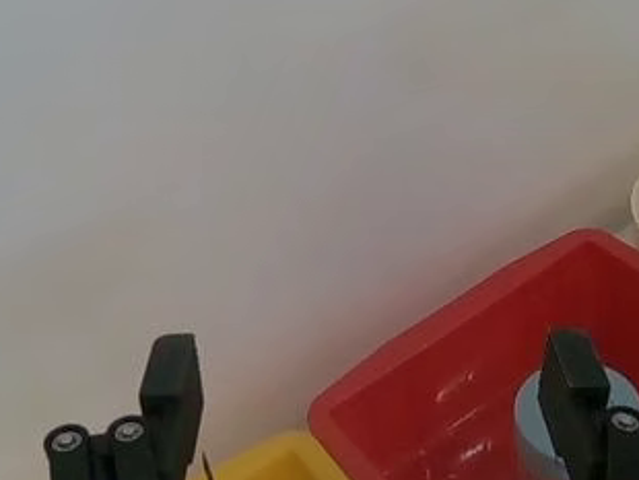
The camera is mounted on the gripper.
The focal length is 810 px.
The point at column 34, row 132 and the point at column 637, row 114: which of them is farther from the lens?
The point at column 637, row 114
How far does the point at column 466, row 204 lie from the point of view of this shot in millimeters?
~418 millimeters
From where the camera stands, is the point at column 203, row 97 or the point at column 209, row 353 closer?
The point at column 203, row 97
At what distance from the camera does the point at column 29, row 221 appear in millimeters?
~300 millimeters
